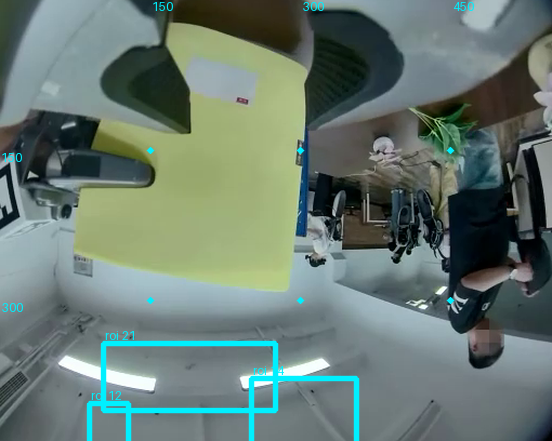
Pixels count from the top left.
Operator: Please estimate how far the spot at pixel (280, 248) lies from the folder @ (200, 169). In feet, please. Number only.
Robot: 0.4
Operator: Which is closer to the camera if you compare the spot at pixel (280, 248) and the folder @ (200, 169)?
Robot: folder @ (200, 169)
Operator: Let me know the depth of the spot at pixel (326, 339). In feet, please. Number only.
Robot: 10.0
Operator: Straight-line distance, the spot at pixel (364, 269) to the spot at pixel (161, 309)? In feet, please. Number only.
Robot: 15.4
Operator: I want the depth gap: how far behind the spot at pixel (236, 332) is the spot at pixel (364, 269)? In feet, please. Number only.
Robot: 4.6
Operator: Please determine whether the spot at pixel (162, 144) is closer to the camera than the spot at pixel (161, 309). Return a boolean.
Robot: true
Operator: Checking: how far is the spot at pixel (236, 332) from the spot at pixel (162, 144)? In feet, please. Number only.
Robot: 11.3
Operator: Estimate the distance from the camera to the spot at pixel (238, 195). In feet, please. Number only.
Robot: 0.6
